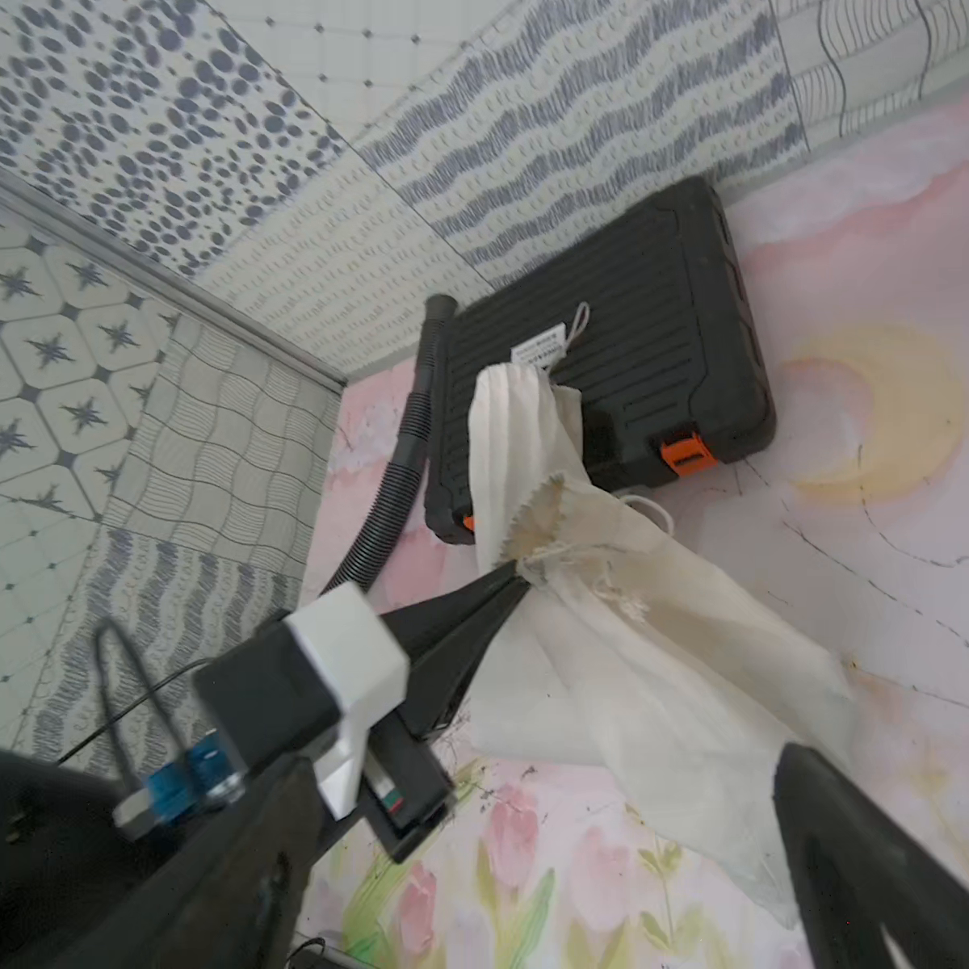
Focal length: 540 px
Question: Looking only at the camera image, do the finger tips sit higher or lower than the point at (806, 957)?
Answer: Higher

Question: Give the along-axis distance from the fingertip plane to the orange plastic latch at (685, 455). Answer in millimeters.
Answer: 357 mm

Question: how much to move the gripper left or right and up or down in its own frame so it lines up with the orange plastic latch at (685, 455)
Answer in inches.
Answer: Right 4.7 in / down 4.2 in

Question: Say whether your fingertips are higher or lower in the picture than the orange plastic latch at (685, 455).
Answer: Lower

